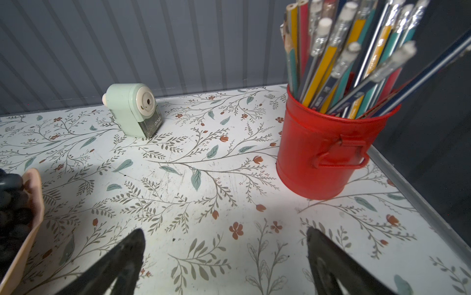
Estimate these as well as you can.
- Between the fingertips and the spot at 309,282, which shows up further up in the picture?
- the fingertips
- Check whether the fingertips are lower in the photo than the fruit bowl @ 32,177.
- yes
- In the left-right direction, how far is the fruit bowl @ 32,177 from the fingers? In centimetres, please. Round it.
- left: 22 cm
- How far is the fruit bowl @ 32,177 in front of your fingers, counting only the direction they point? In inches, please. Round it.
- 3 in
